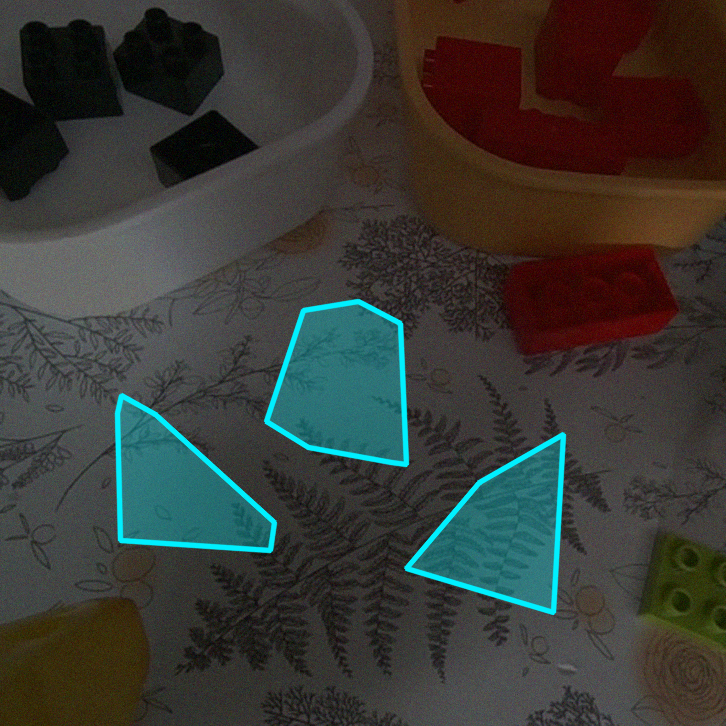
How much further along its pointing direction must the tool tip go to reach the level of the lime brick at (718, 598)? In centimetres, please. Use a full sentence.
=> Along the gripper's pointing direction, the lime brick at (718, 598) lies ahead of the fingertips by 10.2 centimeters.
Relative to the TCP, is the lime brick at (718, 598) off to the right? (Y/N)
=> Y.
